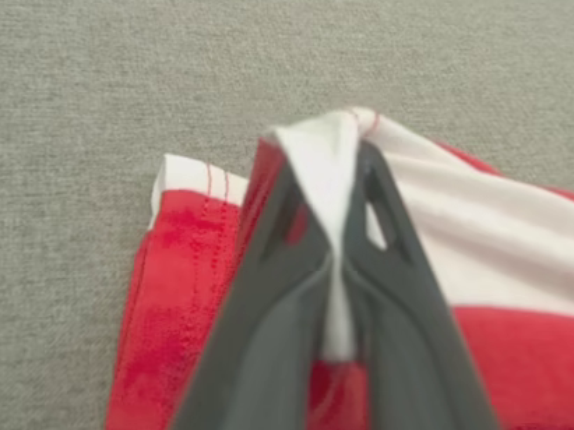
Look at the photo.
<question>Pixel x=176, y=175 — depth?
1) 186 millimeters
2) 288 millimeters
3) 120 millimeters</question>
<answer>1)</answer>
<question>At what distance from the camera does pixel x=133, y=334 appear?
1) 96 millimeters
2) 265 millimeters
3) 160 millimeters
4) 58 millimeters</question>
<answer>3)</answer>
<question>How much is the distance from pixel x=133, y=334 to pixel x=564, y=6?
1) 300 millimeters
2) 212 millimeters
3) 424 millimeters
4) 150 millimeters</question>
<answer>1)</answer>
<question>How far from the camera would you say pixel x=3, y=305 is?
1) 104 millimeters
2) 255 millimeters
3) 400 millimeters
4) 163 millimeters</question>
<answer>4)</answer>
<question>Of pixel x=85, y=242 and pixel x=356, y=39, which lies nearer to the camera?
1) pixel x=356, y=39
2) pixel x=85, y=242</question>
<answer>2)</answer>
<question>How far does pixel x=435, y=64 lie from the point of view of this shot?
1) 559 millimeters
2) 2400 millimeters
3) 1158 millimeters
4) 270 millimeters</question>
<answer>4)</answer>
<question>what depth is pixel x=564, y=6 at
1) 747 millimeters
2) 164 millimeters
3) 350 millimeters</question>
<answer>3)</answer>
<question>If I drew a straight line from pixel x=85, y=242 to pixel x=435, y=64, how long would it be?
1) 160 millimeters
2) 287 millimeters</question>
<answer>1)</answer>
